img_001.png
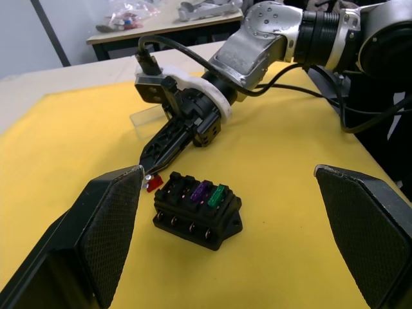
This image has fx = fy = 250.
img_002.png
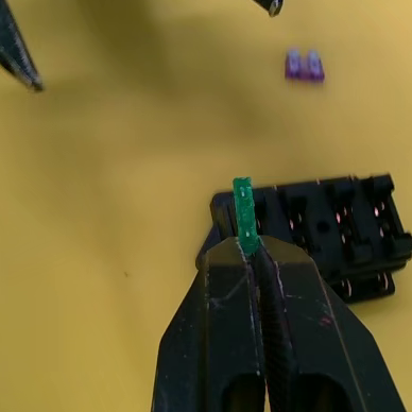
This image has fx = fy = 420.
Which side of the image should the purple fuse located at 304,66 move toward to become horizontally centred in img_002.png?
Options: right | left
left
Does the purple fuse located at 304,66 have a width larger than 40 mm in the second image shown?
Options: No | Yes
No
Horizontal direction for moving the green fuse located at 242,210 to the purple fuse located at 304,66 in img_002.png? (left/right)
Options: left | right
right
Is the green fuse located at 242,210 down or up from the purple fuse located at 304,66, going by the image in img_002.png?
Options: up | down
down
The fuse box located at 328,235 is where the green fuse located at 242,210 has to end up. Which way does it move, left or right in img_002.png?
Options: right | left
right
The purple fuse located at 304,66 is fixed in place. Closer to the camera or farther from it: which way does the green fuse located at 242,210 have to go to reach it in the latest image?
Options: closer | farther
farther
